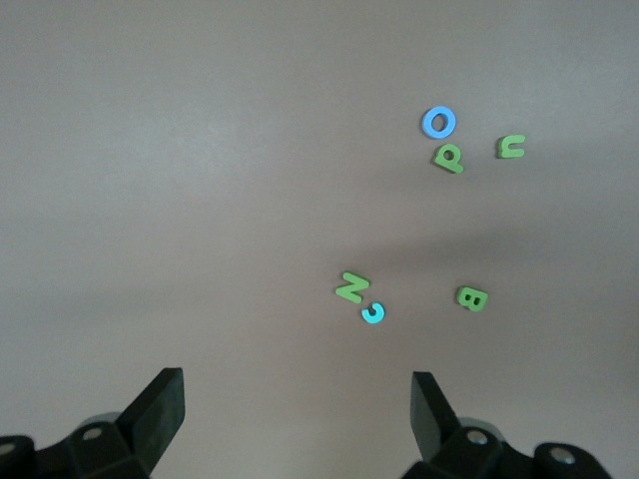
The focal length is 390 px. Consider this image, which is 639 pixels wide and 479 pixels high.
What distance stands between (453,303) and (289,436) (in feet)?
0.888

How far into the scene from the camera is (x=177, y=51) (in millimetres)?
399

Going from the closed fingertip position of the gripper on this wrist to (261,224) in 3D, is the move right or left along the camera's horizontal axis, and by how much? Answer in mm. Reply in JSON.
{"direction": "left", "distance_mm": 59}

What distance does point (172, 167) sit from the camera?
42.5cm

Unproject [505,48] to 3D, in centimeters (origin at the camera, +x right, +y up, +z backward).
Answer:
(18.9, 20.1, -39.5)

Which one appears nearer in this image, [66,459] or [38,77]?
[66,459]

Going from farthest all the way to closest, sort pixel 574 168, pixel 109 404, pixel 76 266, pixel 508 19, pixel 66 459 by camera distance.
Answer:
pixel 109 404
pixel 76 266
pixel 574 168
pixel 508 19
pixel 66 459

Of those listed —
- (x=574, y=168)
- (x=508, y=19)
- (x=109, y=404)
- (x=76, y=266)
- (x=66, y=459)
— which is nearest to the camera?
(x=66, y=459)

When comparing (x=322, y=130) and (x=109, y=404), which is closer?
(x=322, y=130)

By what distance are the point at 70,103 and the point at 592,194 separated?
0.579 meters

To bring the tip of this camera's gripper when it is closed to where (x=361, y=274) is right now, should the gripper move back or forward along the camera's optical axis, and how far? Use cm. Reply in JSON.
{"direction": "forward", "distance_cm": 28.6}

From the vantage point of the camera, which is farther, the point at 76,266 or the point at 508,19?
the point at 76,266

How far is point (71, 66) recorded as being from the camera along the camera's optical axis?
403 millimetres

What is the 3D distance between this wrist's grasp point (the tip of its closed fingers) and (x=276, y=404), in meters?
0.358

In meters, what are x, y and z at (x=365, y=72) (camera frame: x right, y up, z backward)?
(0.045, 0.179, -0.402)

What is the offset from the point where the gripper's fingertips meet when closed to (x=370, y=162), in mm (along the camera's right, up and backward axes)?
(63, 151, -258)

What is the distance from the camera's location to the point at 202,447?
0.505m

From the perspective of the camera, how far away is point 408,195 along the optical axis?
0.430 m

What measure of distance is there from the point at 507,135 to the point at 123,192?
0.427m

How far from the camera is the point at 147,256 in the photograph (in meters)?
0.448

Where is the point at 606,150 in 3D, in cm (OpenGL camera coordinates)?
(30.8, 10.2, -41.6)

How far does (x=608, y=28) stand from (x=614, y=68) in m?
0.039

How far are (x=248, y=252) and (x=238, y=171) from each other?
9.3 cm

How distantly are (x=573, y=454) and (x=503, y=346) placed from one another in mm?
412

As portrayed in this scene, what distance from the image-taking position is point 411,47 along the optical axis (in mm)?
396

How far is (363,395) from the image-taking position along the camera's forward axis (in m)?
0.485

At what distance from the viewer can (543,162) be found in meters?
0.420
